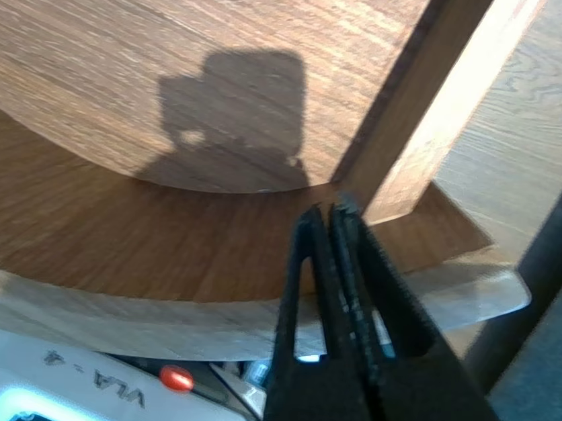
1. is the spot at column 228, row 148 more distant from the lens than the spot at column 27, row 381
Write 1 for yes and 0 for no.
0
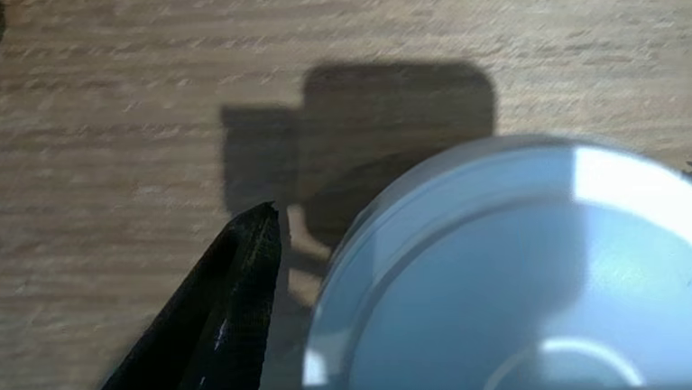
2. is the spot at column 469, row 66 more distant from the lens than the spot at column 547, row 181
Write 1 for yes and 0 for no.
1
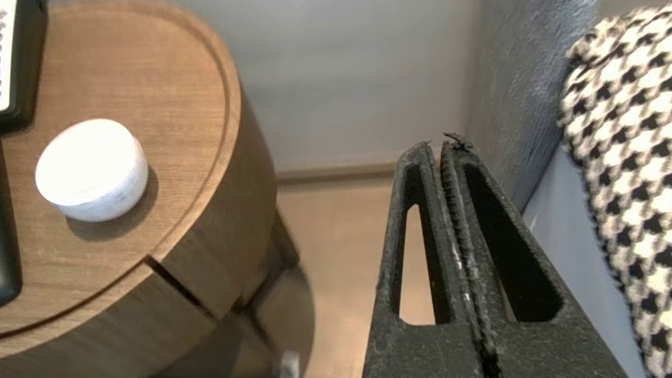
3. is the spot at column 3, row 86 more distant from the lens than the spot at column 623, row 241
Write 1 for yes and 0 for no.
1
